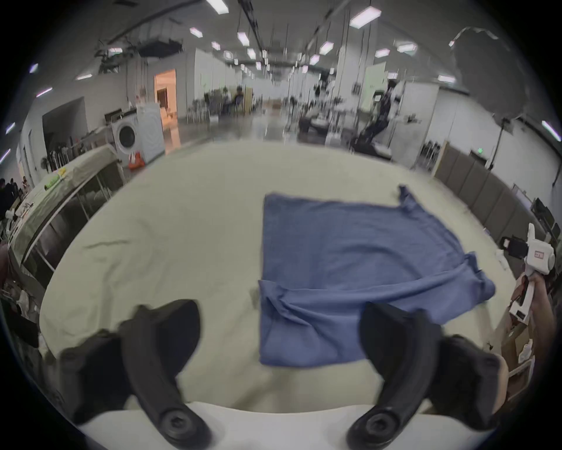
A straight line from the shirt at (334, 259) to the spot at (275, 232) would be 12.6 cm long.
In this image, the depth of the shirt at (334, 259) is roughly 29.2 cm.
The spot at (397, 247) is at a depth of 33.2 cm.
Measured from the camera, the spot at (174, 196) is 40.4 cm away.
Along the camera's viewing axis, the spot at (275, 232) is 33.3 cm out.
